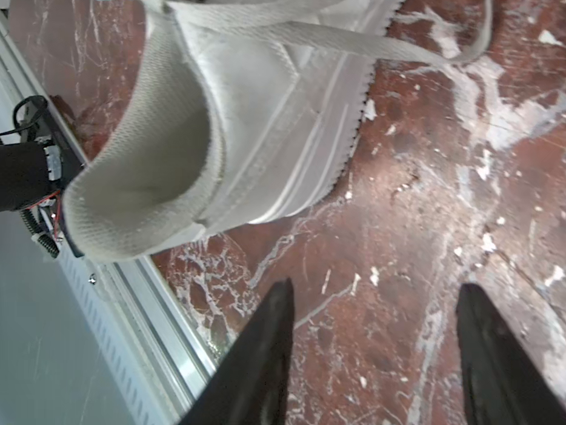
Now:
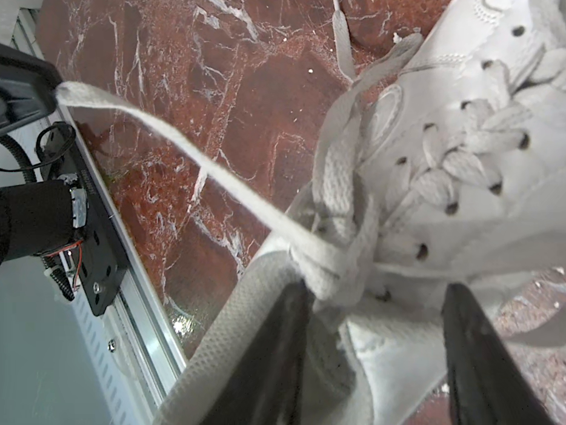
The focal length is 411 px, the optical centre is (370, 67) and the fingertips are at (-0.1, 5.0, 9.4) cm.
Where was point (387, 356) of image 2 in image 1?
[213, 51]
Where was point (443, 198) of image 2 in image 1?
out of view
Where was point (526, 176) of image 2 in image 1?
out of view
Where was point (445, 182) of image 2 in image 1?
out of view
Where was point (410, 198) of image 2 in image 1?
out of view
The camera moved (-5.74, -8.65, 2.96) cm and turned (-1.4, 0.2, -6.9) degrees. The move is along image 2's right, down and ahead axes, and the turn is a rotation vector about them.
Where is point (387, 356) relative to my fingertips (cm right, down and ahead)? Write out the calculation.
Same point in image 1: (213, 51)
Lens distortion: small
With the camera's turn undone = (213, 51) rotated by (1.4, -0.2, 6.9) degrees = (215, 22)
Parallax in y = 22 - 356 = -334 px
Pixels from centre = 22 - 67 = -45 px
Depth = (focal length * move down - pixels from centre * move ahead) / parallax = (411 * (-8.65) - (-45) * 2.96) / (-334) = (-3555.15 - (-133.2)) / (-334) = -3421.95 / (-334) = 10.2 cm
Right of the camera ≈ 0.4 cm
Down from the camera ≈ 6.7 cm
Offset = (right, down, depth) - fingertips = (0.4, 6.7, 10.2) - (-0.1, 5.0, 9.4) = (0.5, 1.7, 0.8) cm
Would the fingertips close on that exact spot? no
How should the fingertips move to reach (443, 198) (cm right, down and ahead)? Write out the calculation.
Same point in image 1: out of view, so can't triangulate
Depth ≈ 10.5 cm
Right of the camera ≈ 1.9 cm
Down from the camera ≈ 3.1 cm
Offset = (right, down, depth) - fingertips = (1.9, 3.1, 10.5) - (-0.1, 5.0, 9.4) = (2.0, -1.9, 1.1) cm
Would the fingertips close on that exact spot? no
